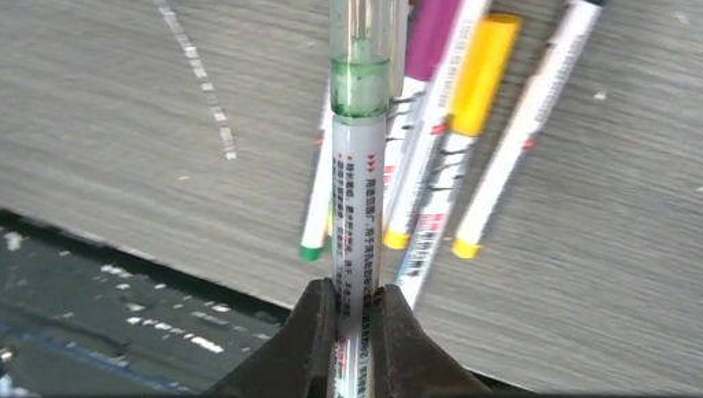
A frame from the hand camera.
1. Compute the depth of the spot at pixel <290, 17> in camera coordinates.
approx. 22.2 centimeters
2. Which object lies further away from the lens, the spot at pixel <122, 268> or the spot at pixel <320, 184>?
the spot at pixel <122, 268>
3. Identify the one closer to the camera: the spot at pixel <538, 80> or the spot at pixel <111, 387>.
the spot at pixel <538, 80>
